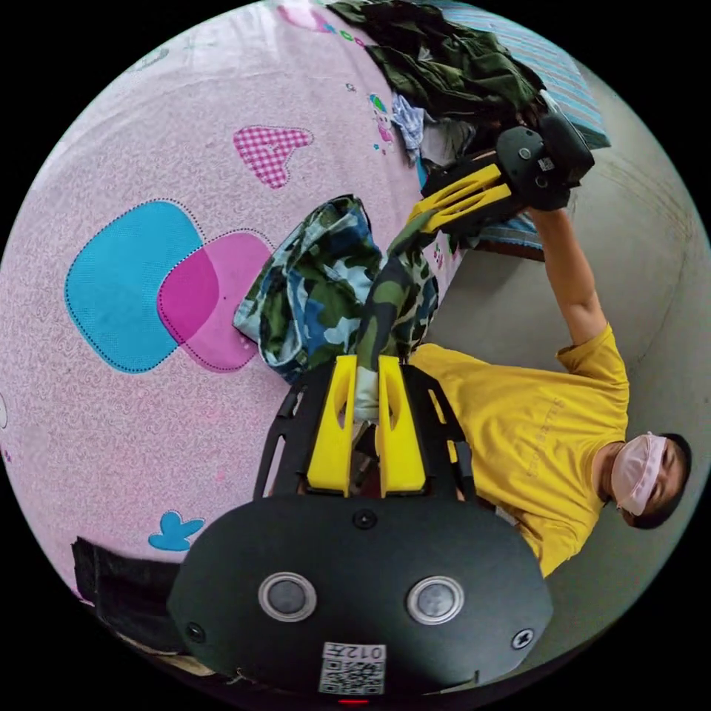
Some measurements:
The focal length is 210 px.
Query: Out of pixel 261,305 and pixel 404,183, which one is the farther away?
Options: pixel 261,305 | pixel 404,183
Result: pixel 404,183
Query: distance camera pixel 309,458
Options: 0.068 meters | 0.144 meters
Result: 0.068 meters
Query: What's the camera depth reading for pixel 280,202?
Options: 0.074 meters | 0.214 meters | 0.126 meters
Result: 0.214 meters
Query: How far is pixel 435,262 located from pixel 280,202?
Options: 0.357 meters | 0.706 meters
Result: 0.706 meters
Query: am i right that pixel 225,204 is further from camera than pixel 264,519
Options: No | Yes
Result: Yes
Query: Find the depth of pixel 435,262.
Options: 0.398 meters | 2.695 meters | 0.753 meters | 1.425 meters
Result: 0.753 meters
Query: Measure pixel 404,183 to pixel 309,458, straight line.
Options: 1.256 meters | 0.638 meters | 0.324 meters | 0.164 meters
Result: 0.638 meters
